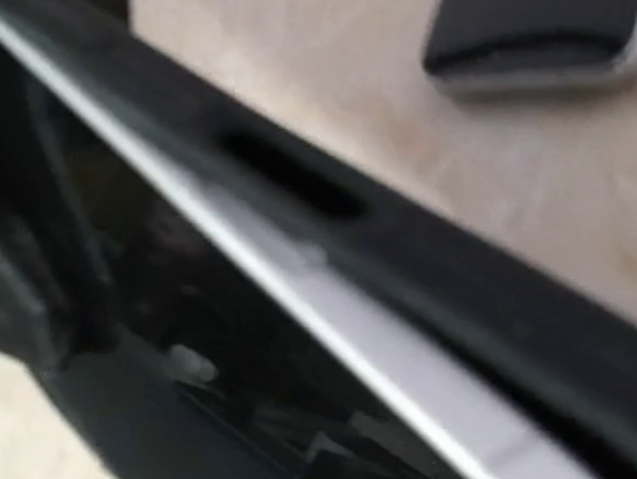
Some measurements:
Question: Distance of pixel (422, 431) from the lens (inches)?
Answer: 2.9

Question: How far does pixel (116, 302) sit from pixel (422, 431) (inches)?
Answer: 2.8

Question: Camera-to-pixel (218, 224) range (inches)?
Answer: 3.5

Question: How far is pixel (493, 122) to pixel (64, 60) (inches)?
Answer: 7.4

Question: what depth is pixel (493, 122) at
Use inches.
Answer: 11.0

